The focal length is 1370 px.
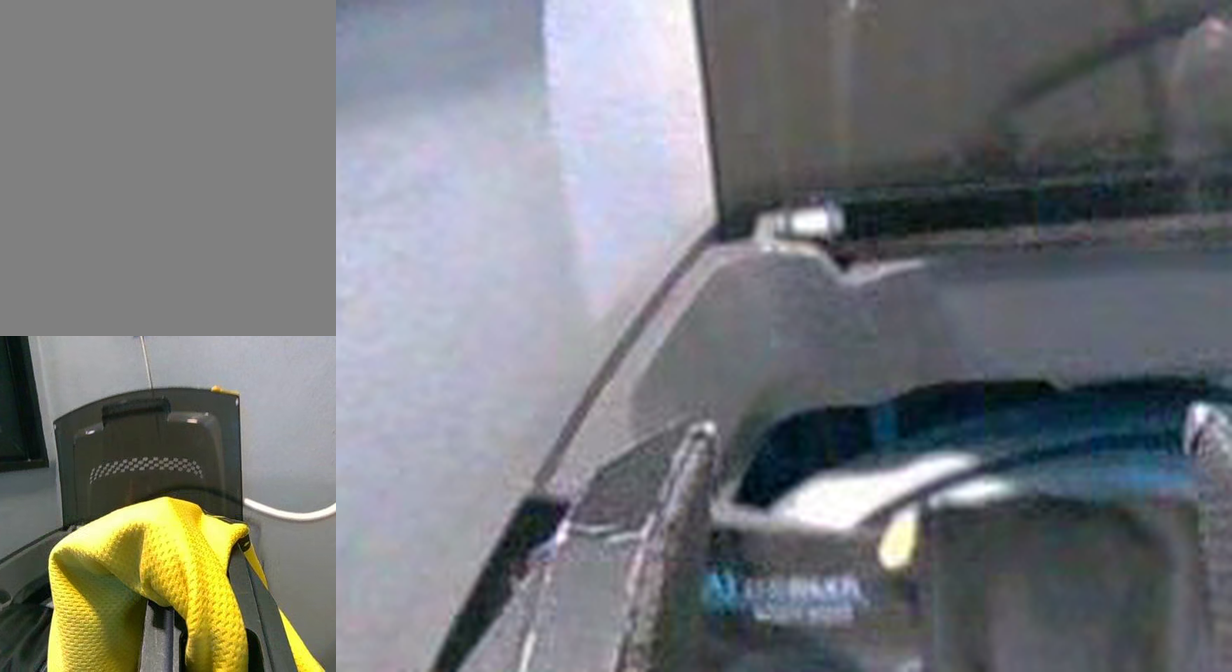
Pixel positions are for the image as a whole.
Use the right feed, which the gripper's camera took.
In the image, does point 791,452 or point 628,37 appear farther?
point 628,37

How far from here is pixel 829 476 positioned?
0.721 m

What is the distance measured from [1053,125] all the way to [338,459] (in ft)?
1.281

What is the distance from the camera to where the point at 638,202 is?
92.3 centimetres

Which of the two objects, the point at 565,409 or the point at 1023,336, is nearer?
the point at 565,409

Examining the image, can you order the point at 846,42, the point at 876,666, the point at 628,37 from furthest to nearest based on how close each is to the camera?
the point at 628,37, the point at 846,42, the point at 876,666

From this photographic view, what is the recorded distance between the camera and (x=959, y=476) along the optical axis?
73.9 cm

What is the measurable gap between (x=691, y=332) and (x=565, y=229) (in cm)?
30.6

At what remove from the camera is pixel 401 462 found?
692 millimetres

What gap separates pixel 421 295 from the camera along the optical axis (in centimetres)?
72.1

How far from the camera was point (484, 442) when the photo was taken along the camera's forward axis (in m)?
0.780

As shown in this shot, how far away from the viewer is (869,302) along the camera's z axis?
698mm

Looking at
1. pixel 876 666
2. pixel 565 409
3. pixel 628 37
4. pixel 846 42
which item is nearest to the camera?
pixel 876 666

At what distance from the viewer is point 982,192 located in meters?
0.696

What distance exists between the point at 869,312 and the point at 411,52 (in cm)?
28.2

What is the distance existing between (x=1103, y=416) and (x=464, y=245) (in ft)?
1.205

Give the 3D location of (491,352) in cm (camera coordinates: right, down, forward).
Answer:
(-17.3, 0.9, 79.5)

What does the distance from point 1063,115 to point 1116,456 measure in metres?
0.185

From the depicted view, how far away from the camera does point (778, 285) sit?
2.263 ft

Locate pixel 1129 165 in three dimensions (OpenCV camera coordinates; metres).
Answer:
(0.176, -0.088, 0.689)

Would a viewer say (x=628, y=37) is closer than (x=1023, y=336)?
No

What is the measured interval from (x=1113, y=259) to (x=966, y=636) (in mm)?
353

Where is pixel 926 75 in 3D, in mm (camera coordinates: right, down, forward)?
(73, -135, 697)
